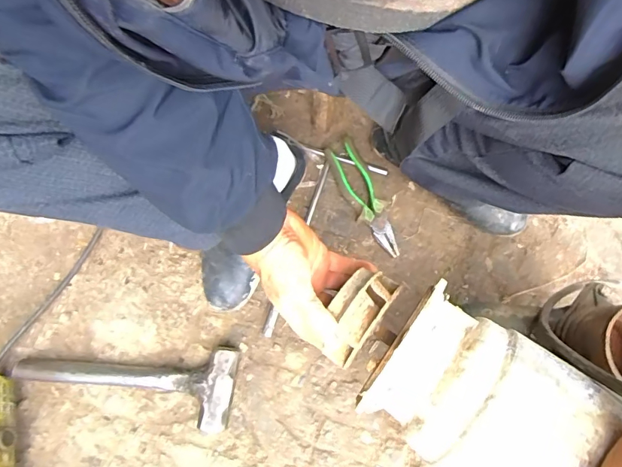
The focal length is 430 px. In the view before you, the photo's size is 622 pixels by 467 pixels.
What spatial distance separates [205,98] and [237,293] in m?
0.35

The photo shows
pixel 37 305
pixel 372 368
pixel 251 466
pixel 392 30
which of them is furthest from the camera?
pixel 37 305

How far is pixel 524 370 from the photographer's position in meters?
0.34

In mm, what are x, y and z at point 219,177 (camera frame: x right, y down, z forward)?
(-69, -43, 332)

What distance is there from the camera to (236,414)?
0.60 m

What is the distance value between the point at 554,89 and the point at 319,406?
494mm

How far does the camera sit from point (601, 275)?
60.9cm

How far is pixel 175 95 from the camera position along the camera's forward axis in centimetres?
29.0

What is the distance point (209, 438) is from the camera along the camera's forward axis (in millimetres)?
594

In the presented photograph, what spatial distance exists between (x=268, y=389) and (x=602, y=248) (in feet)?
1.75

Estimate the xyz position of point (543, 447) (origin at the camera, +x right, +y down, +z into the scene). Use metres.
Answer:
(0.179, 0.165, 0.320)

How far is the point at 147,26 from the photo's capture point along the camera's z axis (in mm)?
157

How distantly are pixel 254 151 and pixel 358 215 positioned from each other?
0.32 m

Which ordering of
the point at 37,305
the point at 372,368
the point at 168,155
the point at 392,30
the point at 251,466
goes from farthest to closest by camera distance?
the point at 37,305
the point at 251,466
the point at 372,368
the point at 168,155
the point at 392,30

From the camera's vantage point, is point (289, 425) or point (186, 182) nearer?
point (186, 182)

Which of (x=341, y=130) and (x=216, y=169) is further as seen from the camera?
(x=341, y=130)

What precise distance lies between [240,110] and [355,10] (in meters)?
0.12

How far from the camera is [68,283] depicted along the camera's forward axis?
655 mm

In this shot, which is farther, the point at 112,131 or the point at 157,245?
the point at 157,245

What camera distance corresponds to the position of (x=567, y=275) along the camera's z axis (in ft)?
2.00

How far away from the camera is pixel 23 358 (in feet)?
2.10

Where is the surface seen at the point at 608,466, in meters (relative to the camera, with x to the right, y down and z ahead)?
(0.213, 0.167, 0.294)

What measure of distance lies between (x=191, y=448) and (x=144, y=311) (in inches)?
7.91
